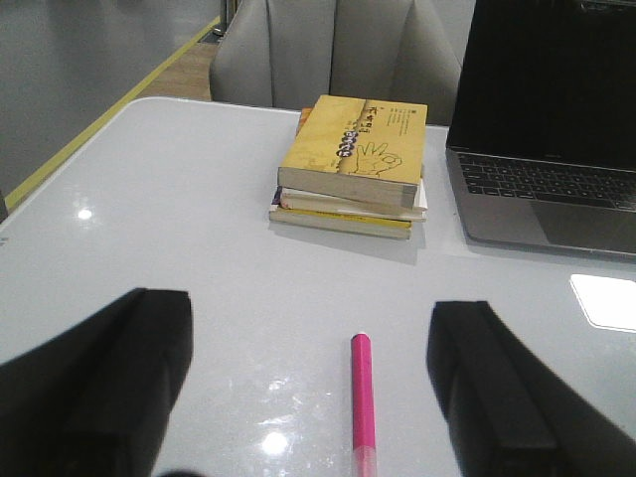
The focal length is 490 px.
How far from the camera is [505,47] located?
623 mm

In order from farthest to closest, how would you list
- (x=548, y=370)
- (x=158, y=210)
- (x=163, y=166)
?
(x=163, y=166) → (x=158, y=210) → (x=548, y=370)

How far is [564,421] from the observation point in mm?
72

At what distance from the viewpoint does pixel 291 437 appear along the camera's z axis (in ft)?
1.090

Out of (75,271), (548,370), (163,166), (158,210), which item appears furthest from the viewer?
(163,166)

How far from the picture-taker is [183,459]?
0.315 meters

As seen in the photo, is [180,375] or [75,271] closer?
[180,375]

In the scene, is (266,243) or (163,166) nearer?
(266,243)

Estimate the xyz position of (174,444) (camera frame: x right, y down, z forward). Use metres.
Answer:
(-0.095, 0.150, 0.323)

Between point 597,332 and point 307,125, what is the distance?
37.0cm

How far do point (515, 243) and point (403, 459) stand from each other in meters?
0.279

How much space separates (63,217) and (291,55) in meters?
0.611

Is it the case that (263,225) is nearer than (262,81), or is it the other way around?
(263,225)

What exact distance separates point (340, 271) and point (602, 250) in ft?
0.923

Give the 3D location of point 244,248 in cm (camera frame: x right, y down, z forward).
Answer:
(-7.4, 3.3, 49.1)

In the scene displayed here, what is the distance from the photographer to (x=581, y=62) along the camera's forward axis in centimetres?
62.5

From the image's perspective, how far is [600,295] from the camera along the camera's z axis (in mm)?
472

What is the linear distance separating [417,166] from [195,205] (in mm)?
247

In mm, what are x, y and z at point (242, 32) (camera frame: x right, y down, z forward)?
(-142, -344, 916)

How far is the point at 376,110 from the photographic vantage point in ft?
2.073

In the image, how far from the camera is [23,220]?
0.499 m

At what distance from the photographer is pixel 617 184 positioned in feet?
2.093

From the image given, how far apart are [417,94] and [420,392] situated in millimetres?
691
